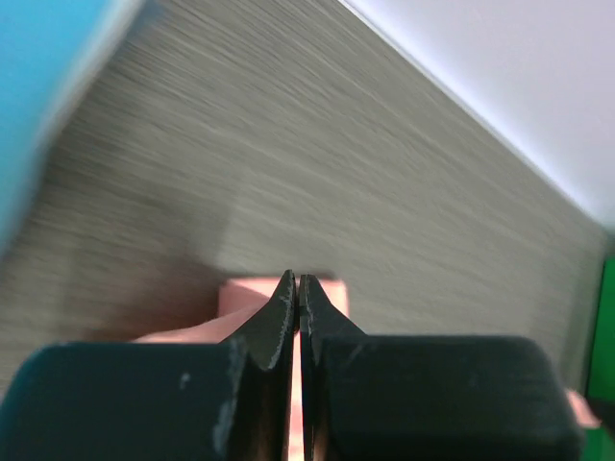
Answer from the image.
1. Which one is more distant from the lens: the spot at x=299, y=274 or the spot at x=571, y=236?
the spot at x=571, y=236
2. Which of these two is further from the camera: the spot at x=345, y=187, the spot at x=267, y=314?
the spot at x=345, y=187
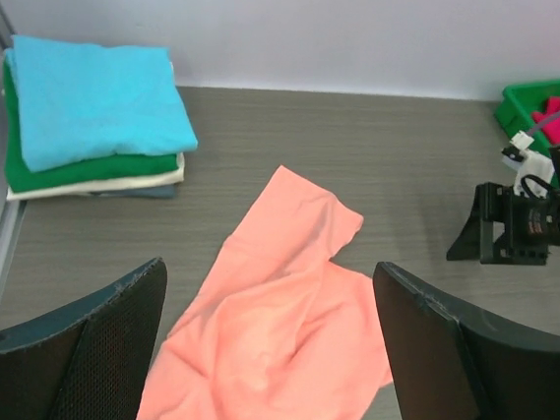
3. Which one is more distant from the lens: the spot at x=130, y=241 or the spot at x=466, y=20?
the spot at x=466, y=20
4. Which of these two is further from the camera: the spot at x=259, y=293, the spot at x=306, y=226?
the spot at x=306, y=226
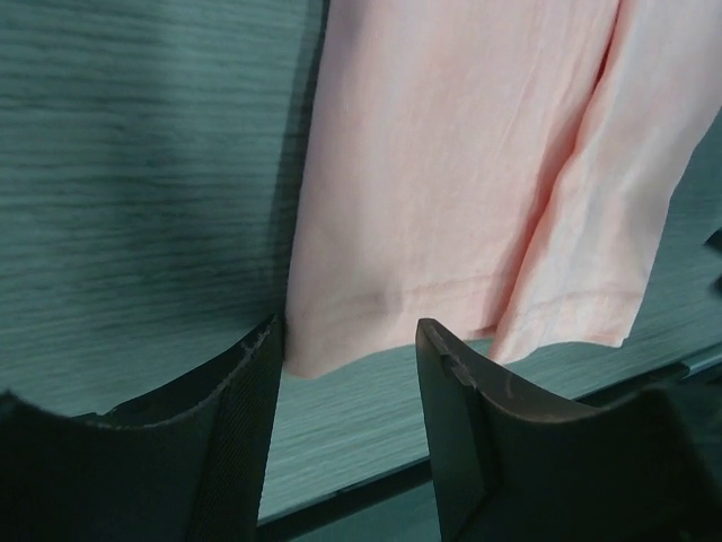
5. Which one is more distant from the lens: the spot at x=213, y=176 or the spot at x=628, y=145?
the spot at x=628, y=145
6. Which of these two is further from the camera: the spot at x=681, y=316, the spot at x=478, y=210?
the spot at x=681, y=316
